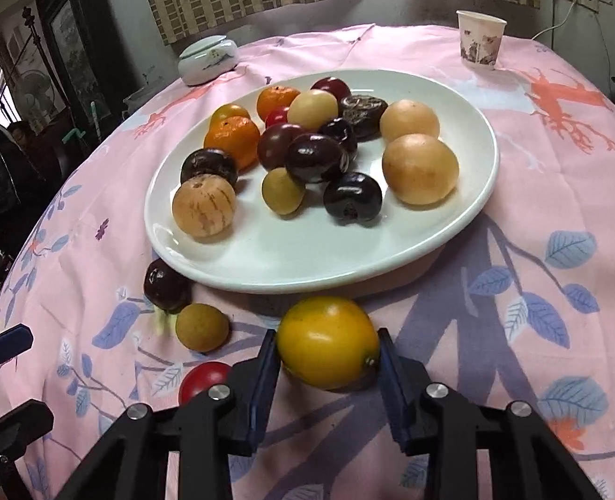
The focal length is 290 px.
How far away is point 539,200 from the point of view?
13.9 cm

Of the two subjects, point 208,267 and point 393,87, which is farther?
point 393,87

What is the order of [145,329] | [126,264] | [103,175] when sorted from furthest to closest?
[103,175], [126,264], [145,329]

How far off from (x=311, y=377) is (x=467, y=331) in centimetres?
7.4

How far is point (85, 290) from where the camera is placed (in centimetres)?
20.1

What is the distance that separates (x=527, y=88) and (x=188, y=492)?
412 mm

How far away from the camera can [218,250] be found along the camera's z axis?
172 mm

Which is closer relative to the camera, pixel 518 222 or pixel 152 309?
pixel 518 222

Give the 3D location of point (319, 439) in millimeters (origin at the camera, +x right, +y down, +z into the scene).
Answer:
(4, 79, 102)

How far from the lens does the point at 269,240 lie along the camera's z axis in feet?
0.556

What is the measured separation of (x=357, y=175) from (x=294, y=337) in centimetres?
9.2

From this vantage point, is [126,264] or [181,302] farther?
[126,264]

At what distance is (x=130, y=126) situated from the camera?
1.498 ft

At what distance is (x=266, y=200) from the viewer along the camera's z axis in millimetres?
171

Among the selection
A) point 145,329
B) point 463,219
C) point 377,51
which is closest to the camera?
point 463,219

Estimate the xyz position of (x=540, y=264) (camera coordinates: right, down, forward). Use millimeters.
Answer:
(126, 6, 119)

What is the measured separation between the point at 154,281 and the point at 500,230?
0.203m

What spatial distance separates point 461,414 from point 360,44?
1.784 ft

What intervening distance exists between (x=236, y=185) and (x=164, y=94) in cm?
50.9

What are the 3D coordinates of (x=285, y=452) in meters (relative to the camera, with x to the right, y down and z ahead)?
(-0.011, 0.087, 0.101)

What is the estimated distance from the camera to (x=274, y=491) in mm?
91

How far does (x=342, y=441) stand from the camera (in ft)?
0.327

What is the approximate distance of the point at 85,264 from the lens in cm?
22.5
